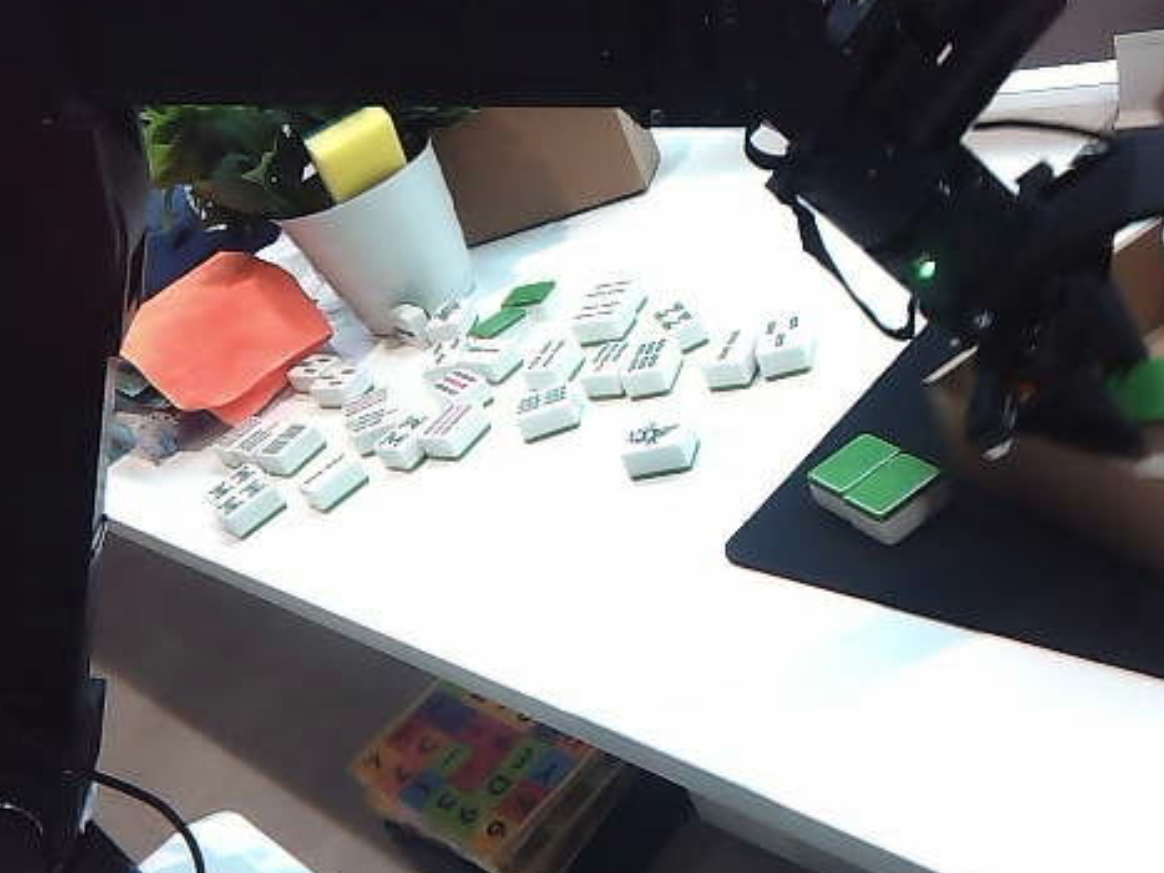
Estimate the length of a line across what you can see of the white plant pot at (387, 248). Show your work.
Physical size ≈ 13.6 cm
Edges: (326, 281), (455, 216)
Size in pixels = √((455 - 326)² + (281 - 216)²) = 144 px
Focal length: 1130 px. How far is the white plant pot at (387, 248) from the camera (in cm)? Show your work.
Depth = focal length · physical size / size in pixels = 1130 · 13.6 / 144 = 106.7 cm
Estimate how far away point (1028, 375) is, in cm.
45.6
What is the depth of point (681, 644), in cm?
59.0
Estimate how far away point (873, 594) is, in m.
0.563
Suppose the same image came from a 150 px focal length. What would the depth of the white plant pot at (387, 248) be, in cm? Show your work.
Depth = focal length · physical size / size in pixels = 150 · 13.6 / 144 = 14.2 cm
